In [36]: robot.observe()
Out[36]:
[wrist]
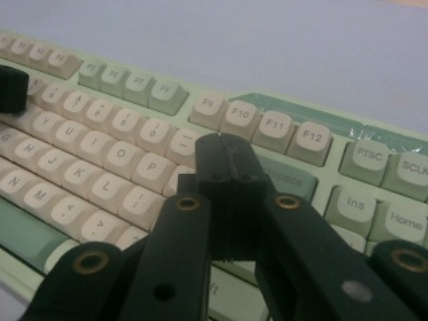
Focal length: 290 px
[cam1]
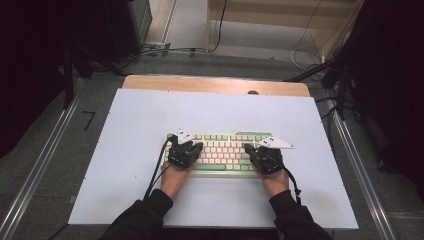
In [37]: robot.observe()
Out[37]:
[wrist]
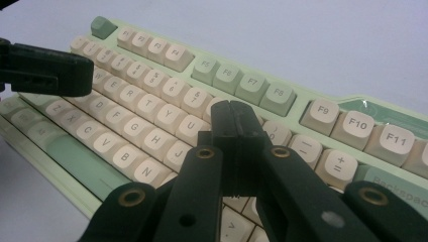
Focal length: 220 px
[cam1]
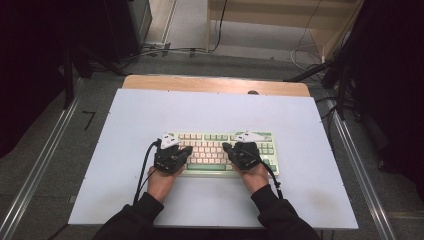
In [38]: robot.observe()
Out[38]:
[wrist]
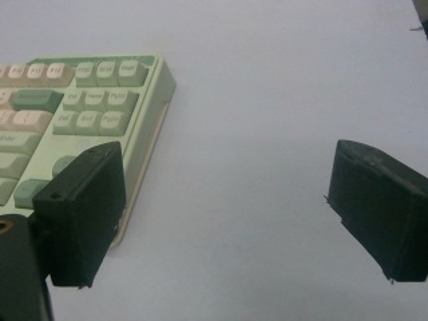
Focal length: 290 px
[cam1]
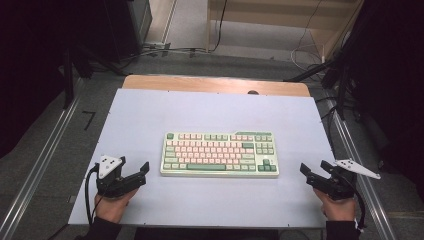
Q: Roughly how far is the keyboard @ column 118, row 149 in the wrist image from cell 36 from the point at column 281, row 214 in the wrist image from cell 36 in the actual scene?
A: Best guess: 10.6 centimetres.
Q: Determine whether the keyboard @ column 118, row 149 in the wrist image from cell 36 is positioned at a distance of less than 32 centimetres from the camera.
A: yes
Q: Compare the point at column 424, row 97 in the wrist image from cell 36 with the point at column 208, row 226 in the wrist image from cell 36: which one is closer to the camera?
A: That's the point at column 208, row 226 in the wrist image from cell 36.
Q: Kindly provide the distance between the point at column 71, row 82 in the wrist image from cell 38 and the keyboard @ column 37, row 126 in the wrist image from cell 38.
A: Around 4.8 centimetres, point to point.
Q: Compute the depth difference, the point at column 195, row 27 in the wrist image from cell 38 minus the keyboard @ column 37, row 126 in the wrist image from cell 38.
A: Roughly 10.1 centimetres.
